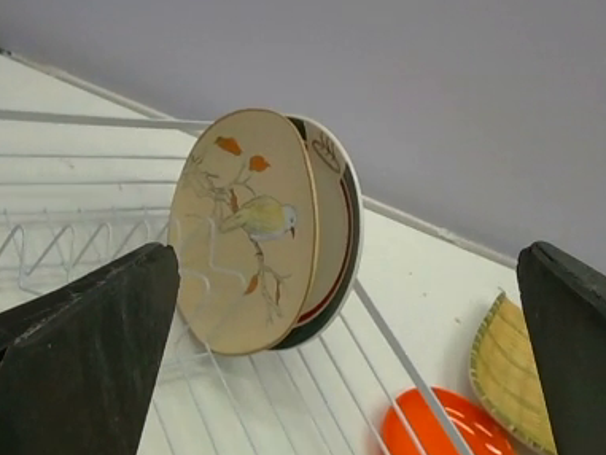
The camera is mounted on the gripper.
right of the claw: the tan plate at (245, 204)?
no

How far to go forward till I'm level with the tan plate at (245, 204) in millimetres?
232 millimetres

